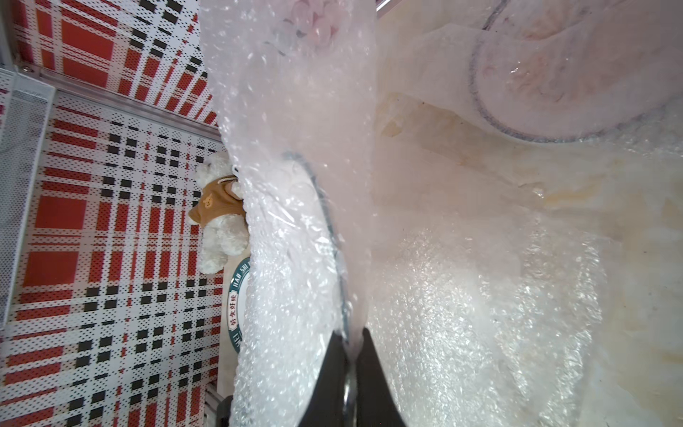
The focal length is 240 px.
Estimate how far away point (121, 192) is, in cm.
64.4
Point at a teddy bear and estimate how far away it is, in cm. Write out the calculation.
Pixel: (217, 212)
Endpoints: (207, 157), (223, 265)
Apparent size = √((223 − 207)² + (265 − 157)²) = 109 px
Physical size ≈ 28.7 cm
Depth = focal length × physical size / apparent size = 240 × 28.7 / 109 = 63.2 cm
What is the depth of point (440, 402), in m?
0.27
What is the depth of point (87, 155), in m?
0.60
